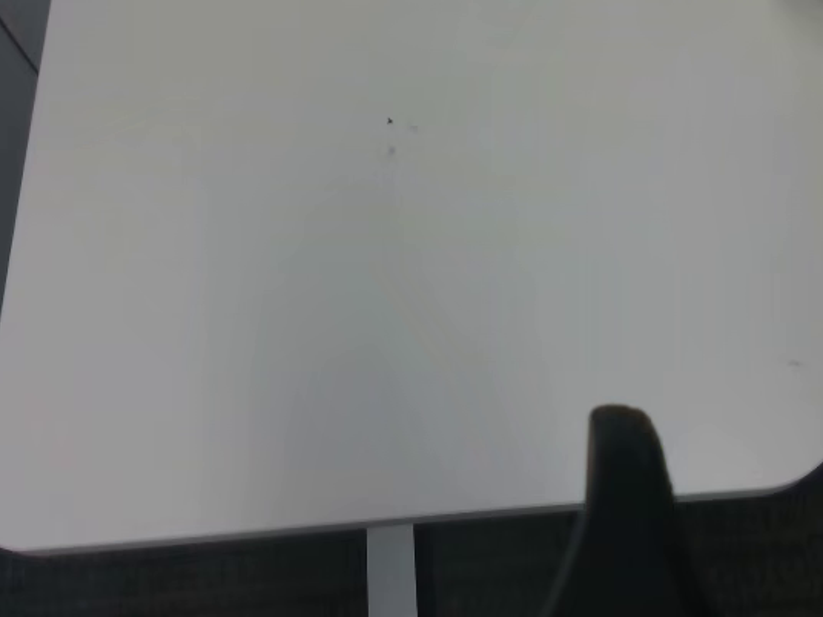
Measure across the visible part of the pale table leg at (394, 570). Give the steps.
Physical size ~ 7.5 cm
Edges: (367, 570), (415, 570)
Size in pixels = 415 - 367 = 48 px
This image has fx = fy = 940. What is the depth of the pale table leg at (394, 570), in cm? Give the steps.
Depth = focal length * physical size / size in pixels = 940 * 7.5 / 48 = 146.9 cm
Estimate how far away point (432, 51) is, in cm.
61.0
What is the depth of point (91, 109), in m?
0.60
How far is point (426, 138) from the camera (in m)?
0.58
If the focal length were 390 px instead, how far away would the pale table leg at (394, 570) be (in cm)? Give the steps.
Depth = focal length * physical size / size in pixels = 390 * 7.5 / 48 = 60.9 cm
